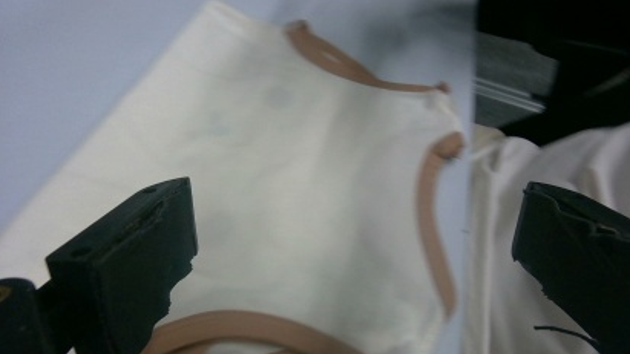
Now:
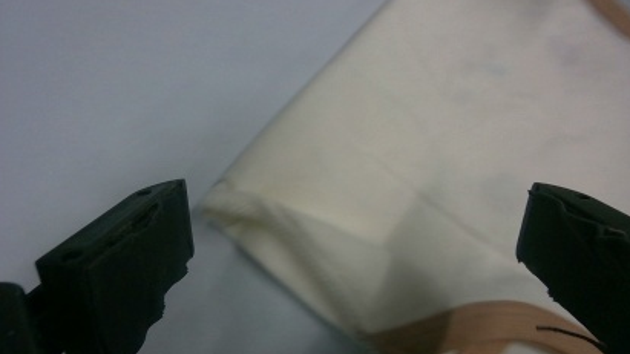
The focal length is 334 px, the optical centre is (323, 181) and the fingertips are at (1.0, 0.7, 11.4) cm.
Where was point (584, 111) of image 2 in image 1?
[291, 143]
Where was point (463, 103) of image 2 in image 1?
[186, 165]
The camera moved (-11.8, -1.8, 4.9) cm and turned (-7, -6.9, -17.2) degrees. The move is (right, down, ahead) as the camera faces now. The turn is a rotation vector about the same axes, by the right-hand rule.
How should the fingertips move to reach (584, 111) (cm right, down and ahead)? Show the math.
Same point in image 1: (291, 143)
Lens distortion: small
With the camera's turn undone = (291, 143) rotated by (7, 6.9, 17.2) degrees = (350, 100)
Shift in x = 350 - 584 = -234 px
Pixels from centre = 350 - 323 = 27 px
Depth = (focal length * move right - pixels from centre * move ahead) / shift = (334 * (-11.8) - 27 * 4.9) / (-234) = (-3941.2 - 132.3) / (-234) = -4073.5 / (-234) = 17.4 cm
Right of the camera: about 13.8 cm
Down from the camera: about -3.7 cm
From the fingertips = (right, down, depth) - fingertips = (13.8, -3.7, 17.4) - (1.0, 0.7, 11.4) = (12.8, -4.4, 6.0) cm
Between the fingers? no
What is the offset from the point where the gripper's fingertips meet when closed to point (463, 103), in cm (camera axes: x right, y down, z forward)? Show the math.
Same point in image 1: (186, 165)
Lens distortion: small
With the camera's turn undone = (186, 165) rotated by (7, 6.9, 17.2) degrees = (245, 92)
Shift in x = 245 - 463 = -218 px
Pixels from centre = 245 - 323 = -78 px
Depth = (focal length * move right - pixels from centre * move ahead) / shift = (334 * (-11.8) - (-78) * 4.9) / (-218) = (-3941.2 - (-382.2)) / (-218) = -3559 / (-218) = 16.3 cm
Right of the camera = (x - centre x) * depth / focal length = (463 - 323) * 16.3 / 334 = 6.8 cm
Down from the camera = (y - centre y) * depth / focal length = (103 - 181) * 16.3 / 334 = -3.8 cm
From the fingertips = (right, down, depth) - fingertips = (6.8, -3.8, 16.3) - (1.0, 0.7, 11.4) = (5.8, -4.5, 4.9) cm
Between the fingers? no
